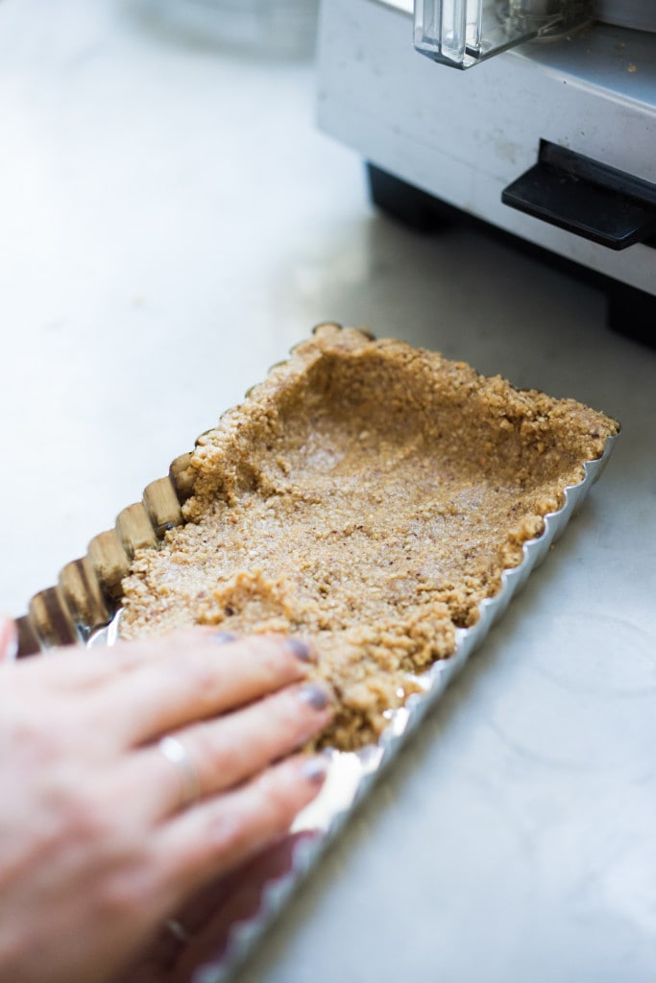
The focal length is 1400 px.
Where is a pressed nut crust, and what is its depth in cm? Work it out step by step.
Pixel: (361, 515)
Endpoints: (125, 636), (581, 404)
Size in the image = √((581 − 125)² + (636 − 404)²) = 512 px
True size ≈ 15.8 cm
Depth = focal length × true size / size in the image = 1400 × 15.8 / 512 = 43.2 cm
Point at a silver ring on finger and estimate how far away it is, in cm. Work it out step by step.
Pixel: (182, 768)
Endpoints: (166, 734), (197, 802)
Size in the image = √((197 − 166)² + (802 − 734)²) = 75 px
True size ≈ 1.8 cm
Depth = focal length × true size / size in the image = 1400 × 1.8 / 75 = 33.6 cm
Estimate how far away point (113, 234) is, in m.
0.577
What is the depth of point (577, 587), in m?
0.431
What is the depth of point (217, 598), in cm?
39.6
